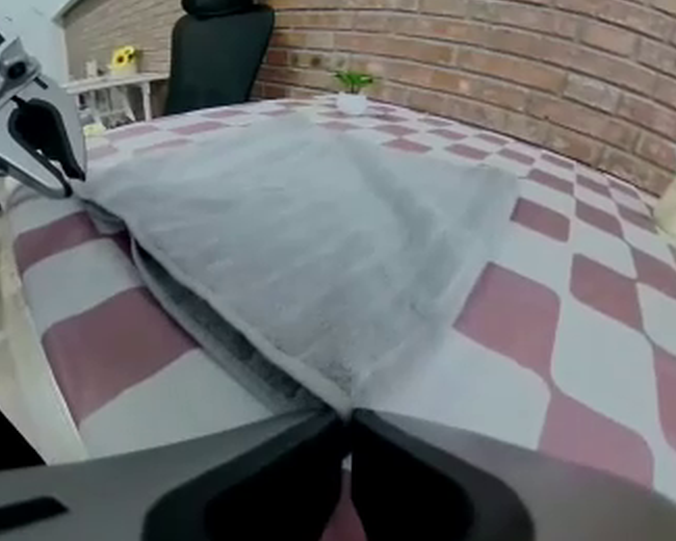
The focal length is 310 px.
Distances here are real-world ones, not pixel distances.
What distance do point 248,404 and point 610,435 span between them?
16.6 cm

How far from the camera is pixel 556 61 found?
49.2 centimetres

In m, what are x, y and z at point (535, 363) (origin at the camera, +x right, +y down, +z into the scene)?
(0.103, 0.049, 0.144)

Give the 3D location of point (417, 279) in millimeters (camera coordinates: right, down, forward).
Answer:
(44, 5, 172)

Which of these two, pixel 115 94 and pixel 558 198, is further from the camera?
pixel 115 94

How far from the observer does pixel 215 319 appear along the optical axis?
0.492ft

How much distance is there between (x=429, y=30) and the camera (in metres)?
0.620

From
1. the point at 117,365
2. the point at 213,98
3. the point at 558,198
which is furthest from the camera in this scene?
the point at 213,98

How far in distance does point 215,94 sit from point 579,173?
104.5cm

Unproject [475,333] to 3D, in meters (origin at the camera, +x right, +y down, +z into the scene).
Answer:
(0.073, 0.034, 0.158)

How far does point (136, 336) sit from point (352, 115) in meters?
0.591

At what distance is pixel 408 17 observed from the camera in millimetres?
633

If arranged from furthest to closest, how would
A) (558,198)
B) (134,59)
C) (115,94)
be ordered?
1. (134,59)
2. (115,94)
3. (558,198)

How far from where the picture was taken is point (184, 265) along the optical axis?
0.558 feet

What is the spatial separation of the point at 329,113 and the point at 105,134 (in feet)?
1.365

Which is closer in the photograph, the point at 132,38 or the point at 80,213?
the point at 80,213

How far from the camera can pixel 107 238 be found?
20.0cm

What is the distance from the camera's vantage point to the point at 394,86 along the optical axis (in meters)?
0.746

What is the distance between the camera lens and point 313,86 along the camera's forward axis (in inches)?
35.35

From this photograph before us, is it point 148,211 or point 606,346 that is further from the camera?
point 148,211

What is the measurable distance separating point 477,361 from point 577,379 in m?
0.058

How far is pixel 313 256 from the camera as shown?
0.185 metres

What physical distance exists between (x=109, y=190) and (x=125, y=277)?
0.122 m
